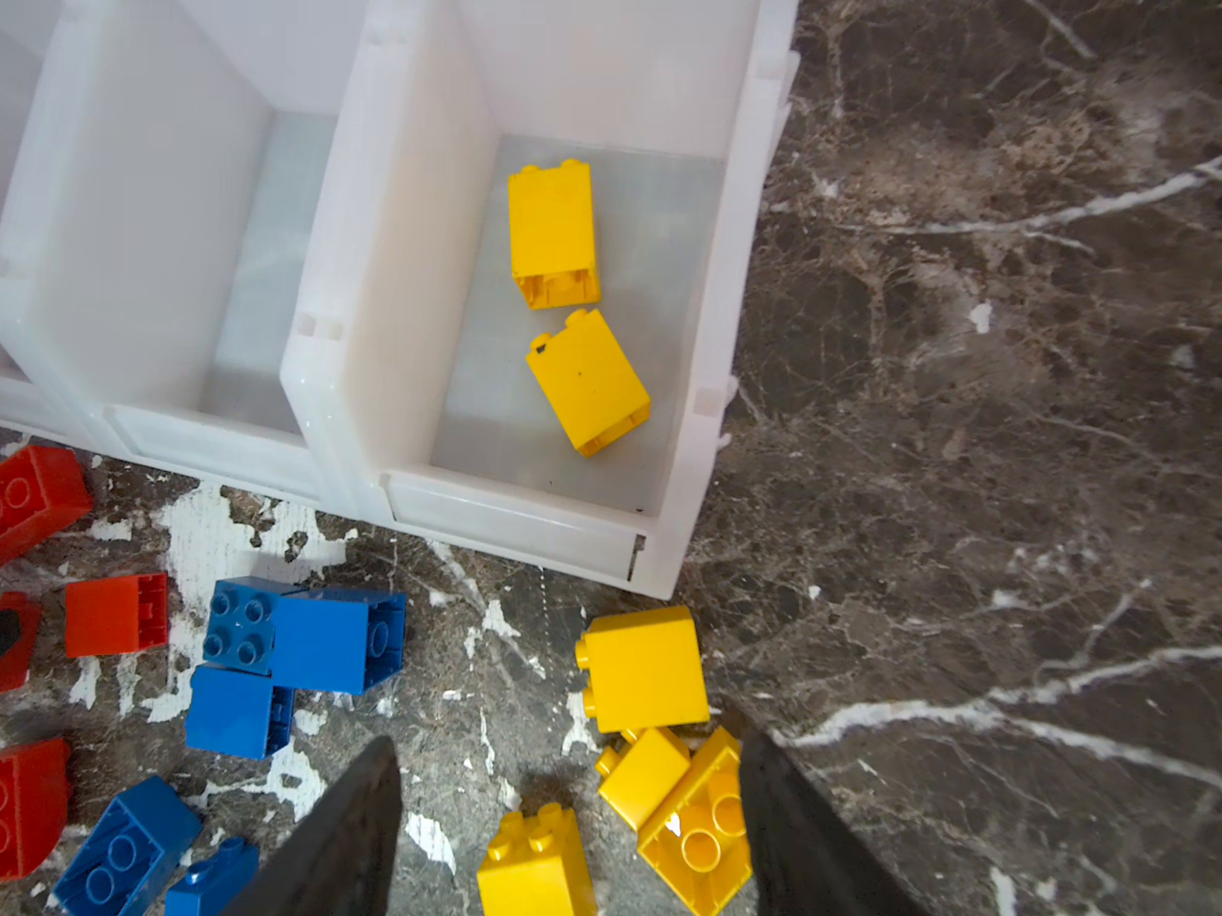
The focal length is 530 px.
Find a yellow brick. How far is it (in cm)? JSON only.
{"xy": [552, 237], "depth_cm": 19.6}
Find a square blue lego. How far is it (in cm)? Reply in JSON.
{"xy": [241, 706], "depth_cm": 22.1}
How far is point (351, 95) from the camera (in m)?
0.16
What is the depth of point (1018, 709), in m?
0.19
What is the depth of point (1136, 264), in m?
0.20
